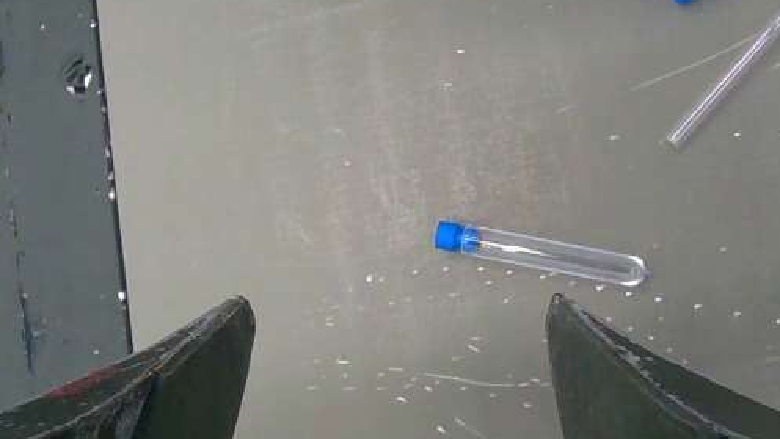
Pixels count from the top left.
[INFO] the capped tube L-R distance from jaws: right: 5.9 cm
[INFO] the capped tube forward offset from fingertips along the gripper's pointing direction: 8.4 cm
